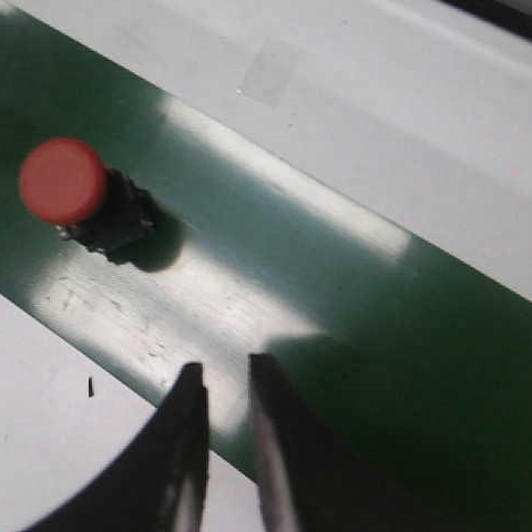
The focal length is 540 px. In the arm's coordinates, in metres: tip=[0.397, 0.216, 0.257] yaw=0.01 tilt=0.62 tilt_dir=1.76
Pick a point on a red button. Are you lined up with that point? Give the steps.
Red button: at (63, 174)
Spot straight below the gripper: (278, 396)
Error right in the picture ≈ -0.076 m
Error up in the picture ≈ 0.088 m
Picture right, in the arm's axes = (cos(yaw), sin(yaw)) = (cos(0.01), sin(0.01)) = (1.000, 0.010)
Picture up, in the arm's axes = (-sin(yaw), cos(yaw)) = (-0.010, 1.000)
Move = error right × picture right + error up × picture up = -0.076 × (1.000, 0.010) + 0.088 × (-0.010, 1.000) = (-0.077, 0.087) m
Target = tip + move = (0.397, 0.216) + (-0.077, 0.087) = (0.320, 0.303) m
Distance to move = √((-0.077)² + 0.087²) = 0.116 m
Lined up (within 0.02 m)? 0.116 ≥ 0.02, so no
